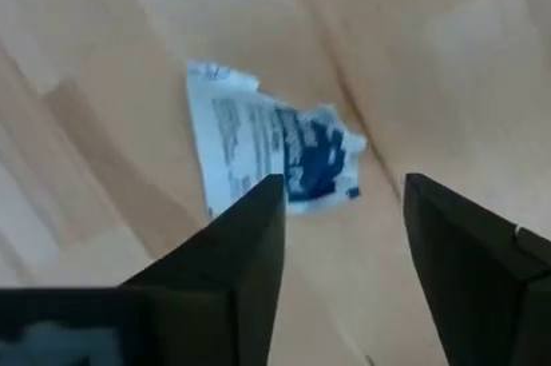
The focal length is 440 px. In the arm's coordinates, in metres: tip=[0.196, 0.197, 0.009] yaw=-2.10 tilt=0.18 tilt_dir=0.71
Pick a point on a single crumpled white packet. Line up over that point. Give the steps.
Single crumpled white packet: at (269, 150)
Going straight down, the gripper lands at: (361, 168)
Offset right in the image: about -0.026 m
Offset up in the image: about 0.005 m
Image right, in the arm's axes = (cos(yaw), sin(yaw)) = (cos(-2.10), sin(-2.10)) = (-0.505, -0.863)
Image up, in the arm's axes = (-sin(yaw), cos(yaw)) = (0.863, -0.505)
Move = offset right * image right + offset up * image up = -0.026 * (-0.505, -0.863) + 0.005 * (0.863, -0.505) = (0.017, 0.020) m
Target = tip + move = (0.196, 0.197) + (0.017, 0.020) = (0.213, 0.217) m
Distance to move = sqrt(0.017^2 + 0.020^2) = 0.026 m
Lined up already (within 0.02 m)? 0.026 >= 0.02, so no
